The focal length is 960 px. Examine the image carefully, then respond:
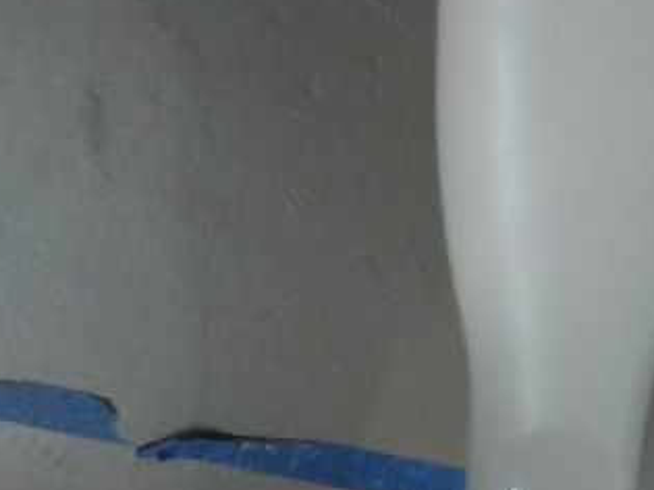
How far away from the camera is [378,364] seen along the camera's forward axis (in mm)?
183

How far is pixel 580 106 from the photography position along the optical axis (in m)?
0.117

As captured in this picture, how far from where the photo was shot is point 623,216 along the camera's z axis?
0.382 feet

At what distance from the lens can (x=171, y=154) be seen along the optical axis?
0.178 metres

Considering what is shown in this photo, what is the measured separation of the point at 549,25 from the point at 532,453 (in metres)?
0.052

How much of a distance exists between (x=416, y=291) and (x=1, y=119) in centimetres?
8.0

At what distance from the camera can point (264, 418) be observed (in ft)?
0.621

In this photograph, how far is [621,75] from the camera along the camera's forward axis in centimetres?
11.6

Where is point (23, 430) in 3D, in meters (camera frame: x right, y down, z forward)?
(-0.060, 0.037, 0.198)

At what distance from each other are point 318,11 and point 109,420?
89 millimetres

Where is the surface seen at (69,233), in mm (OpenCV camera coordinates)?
(-47, -2, 185)

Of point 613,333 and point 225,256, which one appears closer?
point 613,333

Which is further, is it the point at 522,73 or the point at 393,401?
the point at 393,401

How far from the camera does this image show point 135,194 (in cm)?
18.1

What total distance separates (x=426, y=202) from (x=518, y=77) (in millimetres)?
58

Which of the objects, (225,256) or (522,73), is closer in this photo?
(522,73)

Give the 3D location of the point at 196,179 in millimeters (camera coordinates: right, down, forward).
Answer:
(-23, -11, 178)

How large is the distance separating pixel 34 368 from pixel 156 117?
0.056 meters

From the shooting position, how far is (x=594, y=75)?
0.380 ft

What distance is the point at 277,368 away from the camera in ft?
0.610
